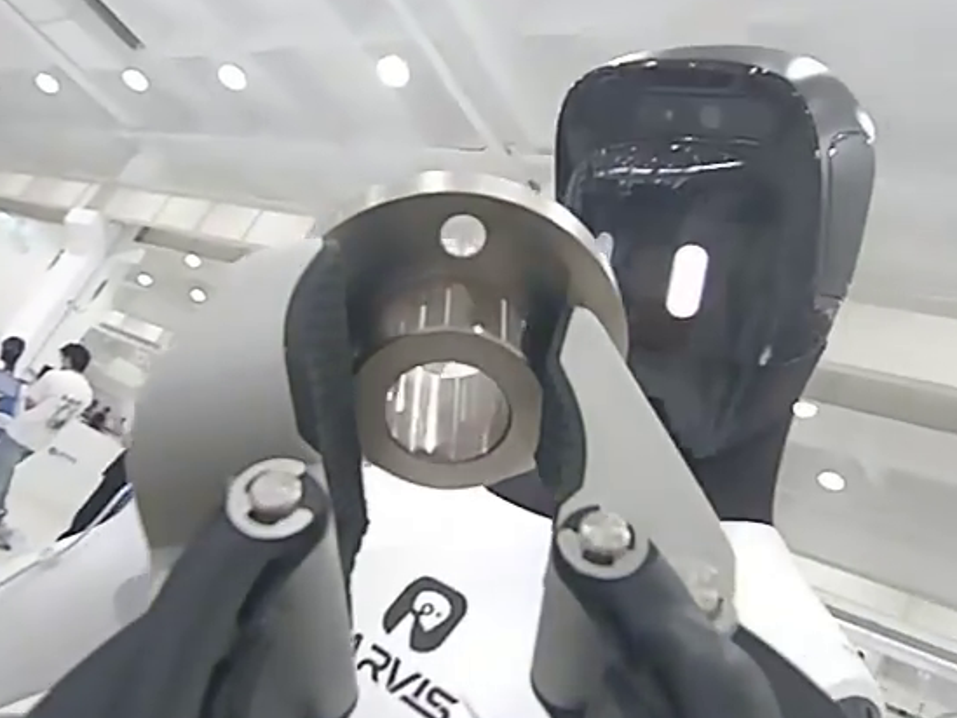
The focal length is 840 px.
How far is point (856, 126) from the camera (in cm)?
43.3
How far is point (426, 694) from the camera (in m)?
0.32
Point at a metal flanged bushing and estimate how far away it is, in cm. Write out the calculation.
Pixel: (457, 267)
Edges: (358, 344), (622, 307)
Size in the image = √((622 - 358)² + (344 - 307)²) = 267 px
Actual size ≈ 4.2 cm
Depth = focal length × actual size / size in the image = 840 × 4.2 / 267 = 13.2 cm
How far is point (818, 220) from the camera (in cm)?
40.2
